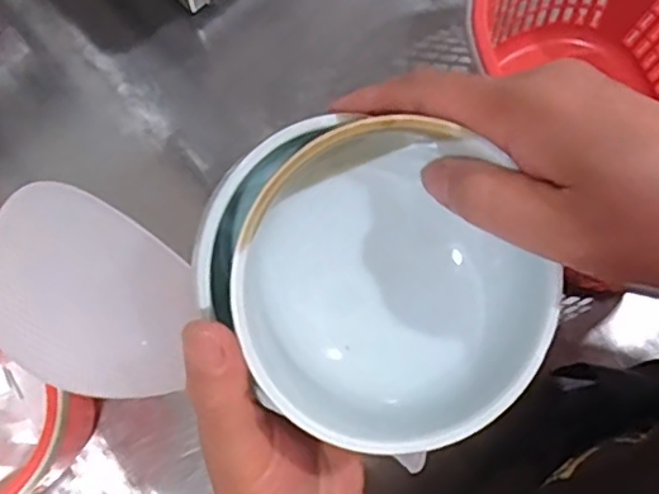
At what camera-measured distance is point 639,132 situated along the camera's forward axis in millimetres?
214

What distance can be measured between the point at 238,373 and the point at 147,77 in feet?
1.421

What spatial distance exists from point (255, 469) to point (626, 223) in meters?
0.148

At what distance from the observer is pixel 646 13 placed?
1.711ft

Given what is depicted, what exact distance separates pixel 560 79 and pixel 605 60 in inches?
15.21

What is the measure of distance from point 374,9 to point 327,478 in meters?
0.420

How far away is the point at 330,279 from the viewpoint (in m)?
0.273

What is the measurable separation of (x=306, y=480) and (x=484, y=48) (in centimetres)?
29.1

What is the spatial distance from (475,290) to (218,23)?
412 mm

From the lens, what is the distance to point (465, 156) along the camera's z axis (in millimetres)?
249

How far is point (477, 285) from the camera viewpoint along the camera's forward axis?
276 mm

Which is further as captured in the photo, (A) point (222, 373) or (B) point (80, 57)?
(B) point (80, 57)

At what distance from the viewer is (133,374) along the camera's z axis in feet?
0.865

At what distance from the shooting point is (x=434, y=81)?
24.2 centimetres

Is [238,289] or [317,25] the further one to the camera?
[317,25]

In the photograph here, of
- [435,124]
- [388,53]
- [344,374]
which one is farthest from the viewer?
[388,53]

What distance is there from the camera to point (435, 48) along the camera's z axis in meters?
0.572

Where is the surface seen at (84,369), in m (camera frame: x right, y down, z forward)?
(-0.085, 0.042, 0.250)

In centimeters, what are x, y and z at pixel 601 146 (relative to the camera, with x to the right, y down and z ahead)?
(8.2, -3.0, 21.3)

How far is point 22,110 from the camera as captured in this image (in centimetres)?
57.3

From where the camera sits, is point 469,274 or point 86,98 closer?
point 469,274

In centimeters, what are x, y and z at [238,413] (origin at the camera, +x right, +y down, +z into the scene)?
(-3.0, 5.5, 23.9)

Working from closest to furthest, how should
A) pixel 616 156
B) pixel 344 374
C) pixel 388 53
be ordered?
1. pixel 616 156
2. pixel 344 374
3. pixel 388 53
